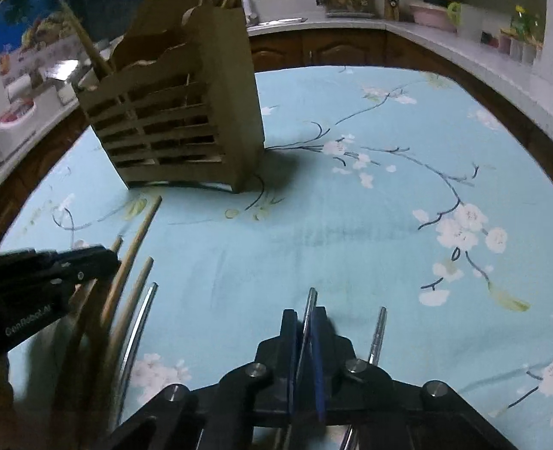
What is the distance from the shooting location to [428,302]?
0.375 feet

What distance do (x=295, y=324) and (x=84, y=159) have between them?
44.7 centimetres

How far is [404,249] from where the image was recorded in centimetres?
13.8

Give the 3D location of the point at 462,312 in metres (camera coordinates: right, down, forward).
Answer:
(0.094, 0.043, 0.105)

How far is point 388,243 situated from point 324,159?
9.5cm

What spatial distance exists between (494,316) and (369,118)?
0.728 feet

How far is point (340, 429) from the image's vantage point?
0.084 m

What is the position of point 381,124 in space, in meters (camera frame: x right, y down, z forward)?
(0.104, -0.105, 0.240)

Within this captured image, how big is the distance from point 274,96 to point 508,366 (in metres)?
0.370

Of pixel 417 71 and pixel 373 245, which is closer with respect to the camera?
pixel 373 245

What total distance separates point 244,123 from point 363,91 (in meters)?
0.206

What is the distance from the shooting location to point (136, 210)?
21.2cm

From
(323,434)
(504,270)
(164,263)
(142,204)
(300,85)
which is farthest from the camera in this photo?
(300,85)

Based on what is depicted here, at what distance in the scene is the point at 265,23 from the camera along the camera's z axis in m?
1.210

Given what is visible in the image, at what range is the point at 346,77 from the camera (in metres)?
0.355

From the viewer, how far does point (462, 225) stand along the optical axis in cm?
14.1

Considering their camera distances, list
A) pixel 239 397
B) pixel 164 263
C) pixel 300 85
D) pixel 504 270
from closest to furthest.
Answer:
1. pixel 239 397
2. pixel 504 270
3. pixel 164 263
4. pixel 300 85

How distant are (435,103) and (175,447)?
0.387 metres

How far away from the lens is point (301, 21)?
0.959 metres

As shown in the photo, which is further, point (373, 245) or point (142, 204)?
point (142, 204)

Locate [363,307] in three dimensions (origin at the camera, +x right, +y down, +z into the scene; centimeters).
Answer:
(4.3, 4.0, 12.1)

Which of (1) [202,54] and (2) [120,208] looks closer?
(1) [202,54]

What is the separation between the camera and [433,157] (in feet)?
0.630
